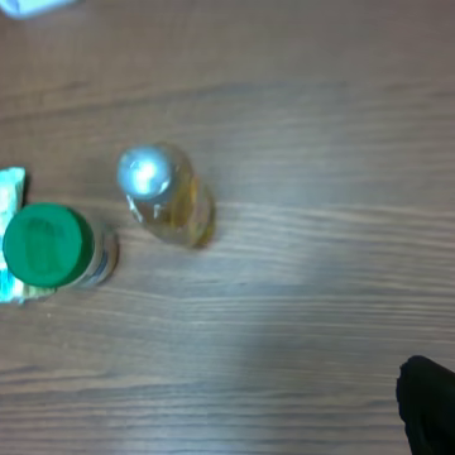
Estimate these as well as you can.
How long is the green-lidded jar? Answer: 9.4 centimeters
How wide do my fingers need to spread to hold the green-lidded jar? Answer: 6.1 centimeters
